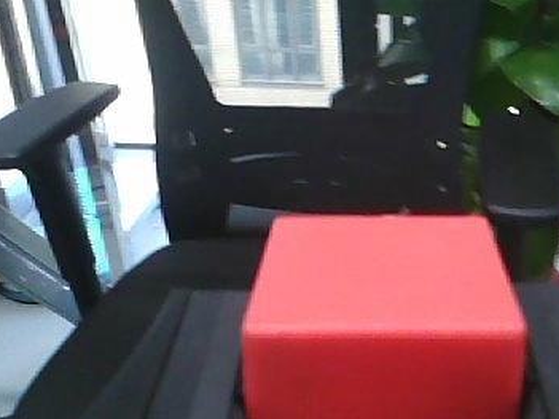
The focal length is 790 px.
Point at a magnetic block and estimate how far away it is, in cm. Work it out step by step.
Pixel: (384, 375)
Opposite edges: (244, 374), (524, 374)
Apparent size = 524 - 244 = 280 px
Real size: about 3.0 cm
Depth = focal length * real size / apparent size = 790 * 3.0 / 280 = 8.5 cm
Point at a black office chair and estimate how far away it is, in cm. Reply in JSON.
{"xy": [301, 40], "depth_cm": 106.7}
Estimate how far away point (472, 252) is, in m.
0.098
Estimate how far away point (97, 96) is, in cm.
97.4
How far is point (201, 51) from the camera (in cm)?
111.9
